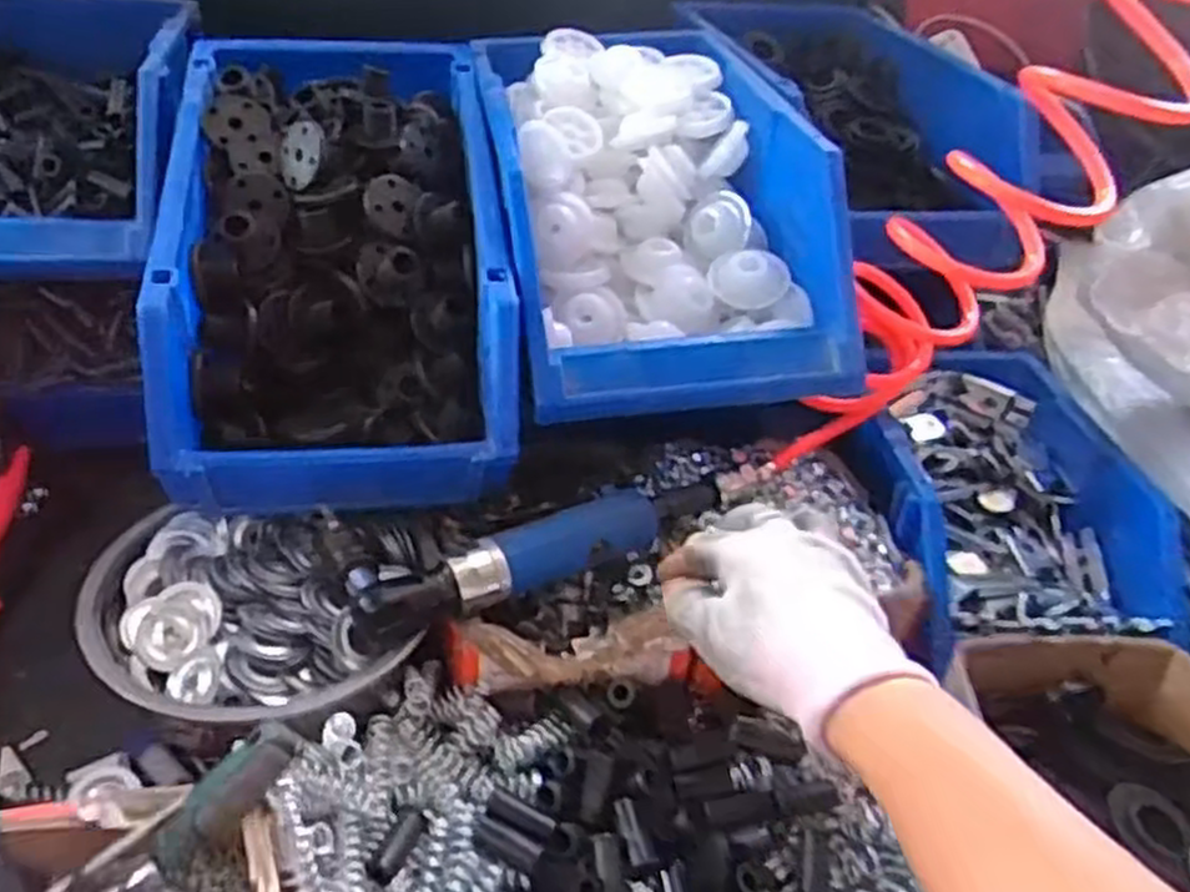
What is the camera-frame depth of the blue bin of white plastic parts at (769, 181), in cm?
64.0
